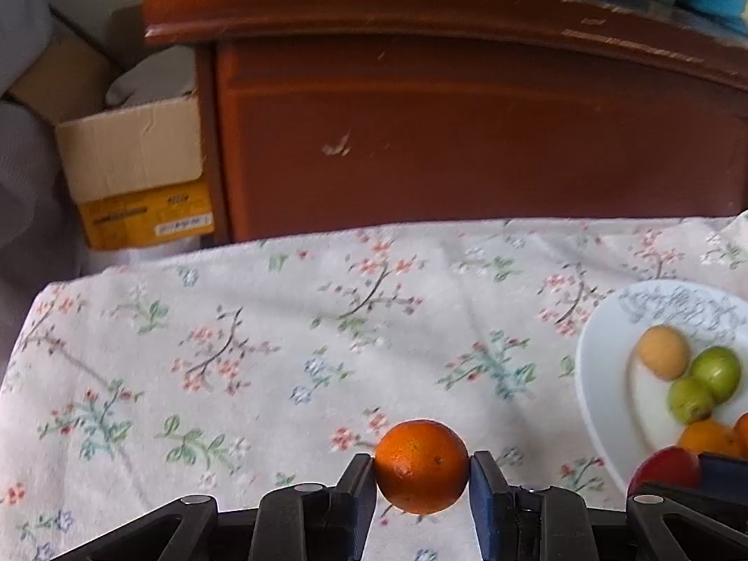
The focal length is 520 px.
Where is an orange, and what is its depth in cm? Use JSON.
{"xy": [419, 457], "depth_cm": 14.3}
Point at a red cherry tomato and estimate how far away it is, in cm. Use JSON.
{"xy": [674, 464], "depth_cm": 15.8}
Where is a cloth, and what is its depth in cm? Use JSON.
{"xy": [234, 373], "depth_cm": 24.6}
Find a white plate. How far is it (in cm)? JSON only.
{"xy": [620, 395], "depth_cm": 25.0}
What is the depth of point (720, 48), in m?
0.247
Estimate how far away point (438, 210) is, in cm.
32.0
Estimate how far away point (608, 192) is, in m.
0.342
